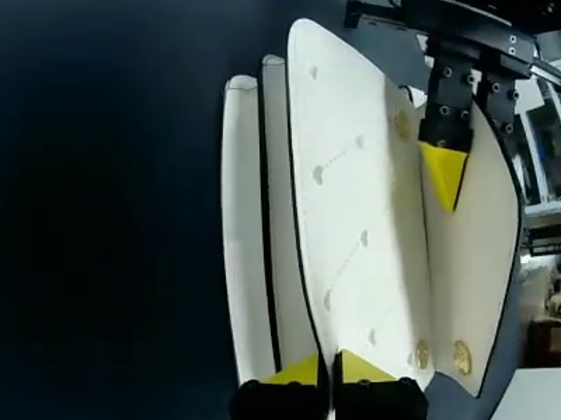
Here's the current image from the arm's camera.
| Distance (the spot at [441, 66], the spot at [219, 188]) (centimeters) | 13.2 |
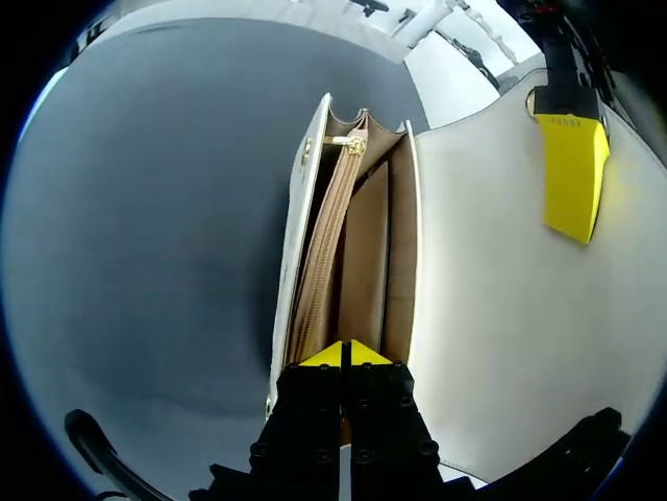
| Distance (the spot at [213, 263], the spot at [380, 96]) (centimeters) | 37.9 |
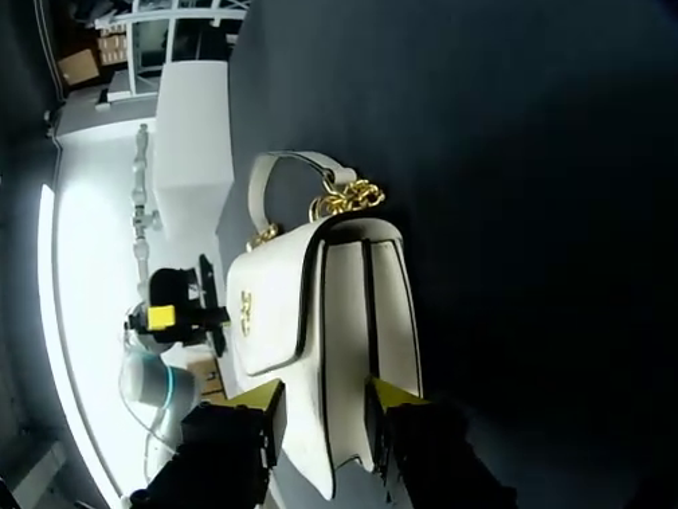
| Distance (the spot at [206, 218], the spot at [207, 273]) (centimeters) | 124.7 |
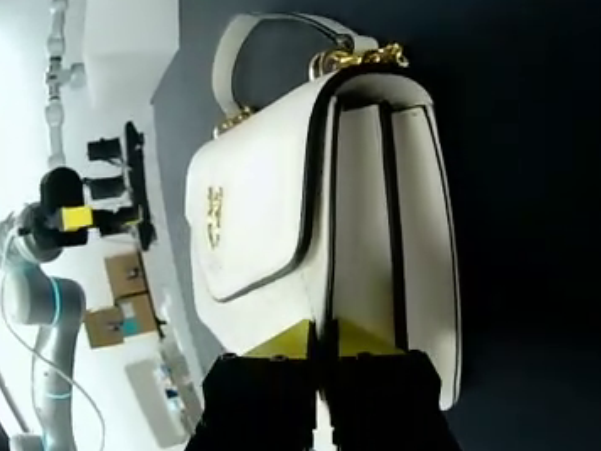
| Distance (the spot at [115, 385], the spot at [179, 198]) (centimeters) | 294.2 |
